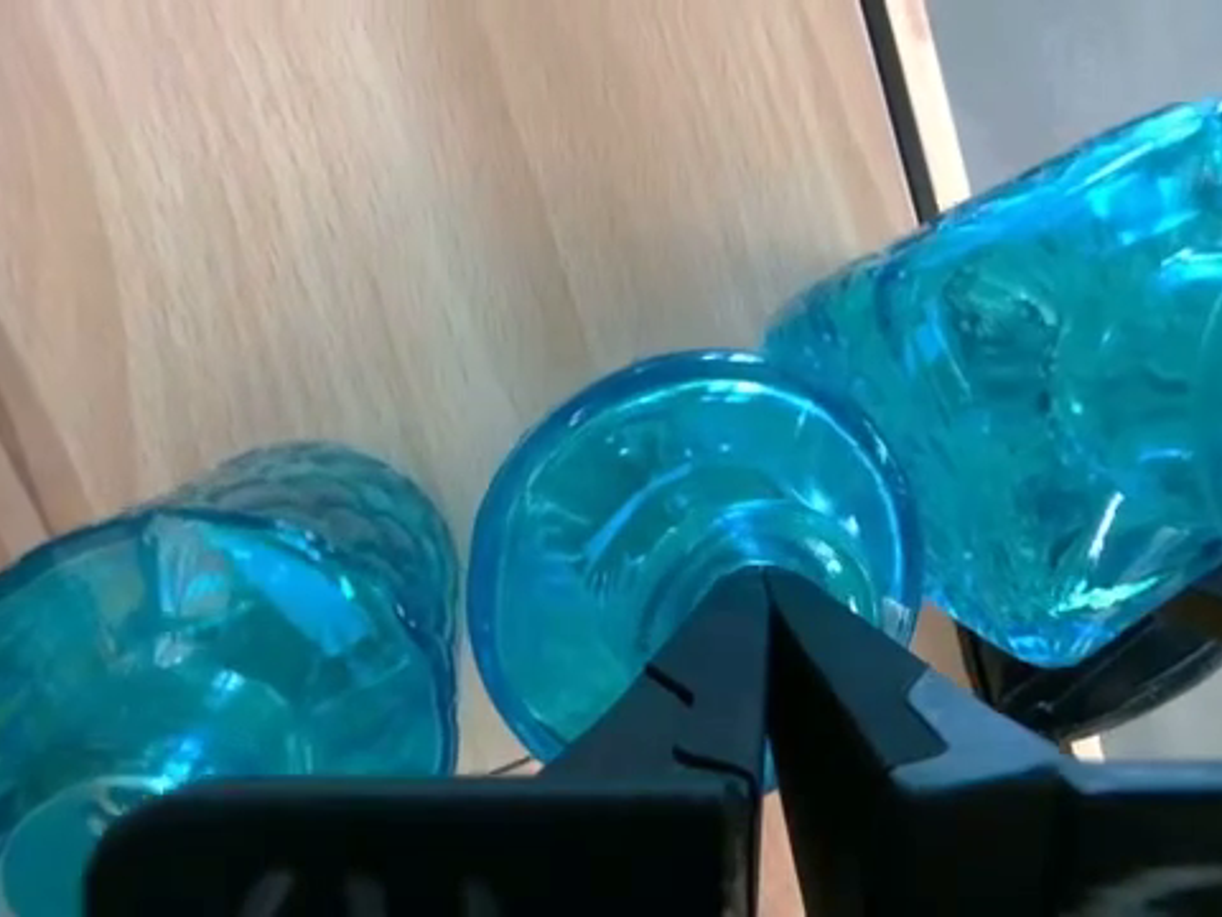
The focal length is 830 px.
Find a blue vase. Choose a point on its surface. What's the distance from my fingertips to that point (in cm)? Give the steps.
Where the fingertips would meet: at (769, 600), depth: about 10.9 cm
Blue vase: at (1157, 370), depth: about 10.0 cm
Forward = object depth - fingertip depth = 10.0 - 10.9 = -0.9 cm
Right of the fingertips: about 4.6 cm
Down from the fingertips: about -2.9 cm
Total distance = sqrt(forward^2 + right^2 + down^2) = sqrt((-0.9)^2 + 4.6^2 + (-2.9)^2) = 5.5 cm
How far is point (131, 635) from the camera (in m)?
0.092
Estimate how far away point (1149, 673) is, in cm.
25.2
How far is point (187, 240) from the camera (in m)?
0.168
